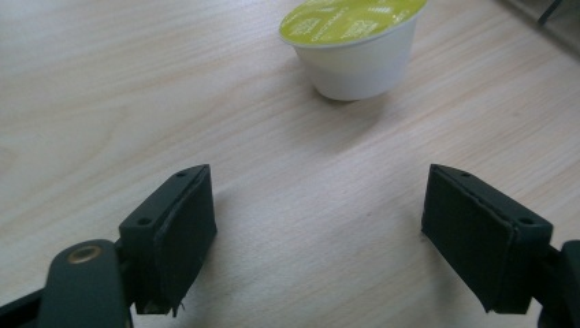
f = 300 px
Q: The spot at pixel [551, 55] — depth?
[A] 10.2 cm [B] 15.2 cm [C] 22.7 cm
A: [B]
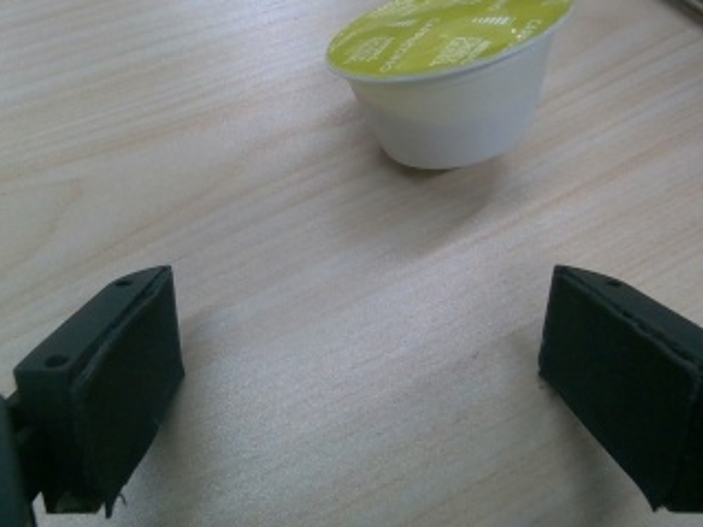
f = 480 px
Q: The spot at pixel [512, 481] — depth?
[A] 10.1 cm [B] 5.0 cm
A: [A]
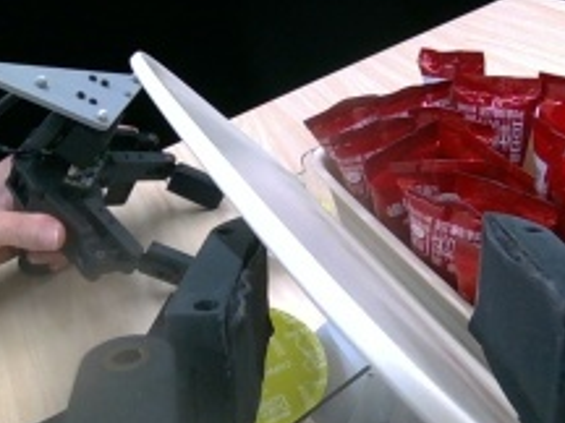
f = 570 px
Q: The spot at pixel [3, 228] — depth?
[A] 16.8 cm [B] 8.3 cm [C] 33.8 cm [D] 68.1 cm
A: [C]
